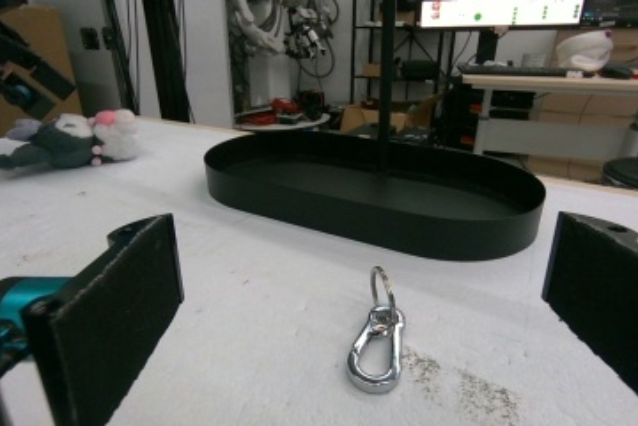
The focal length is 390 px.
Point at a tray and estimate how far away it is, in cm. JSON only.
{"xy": [436, 226], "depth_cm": 24.0}
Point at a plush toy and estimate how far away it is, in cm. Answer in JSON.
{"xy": [77, 141], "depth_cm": 40.2}
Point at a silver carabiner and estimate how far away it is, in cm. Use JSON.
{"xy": [385, 325], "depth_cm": 19.1}
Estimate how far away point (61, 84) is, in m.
0.439
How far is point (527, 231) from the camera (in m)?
0.251
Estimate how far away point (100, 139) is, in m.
0.417
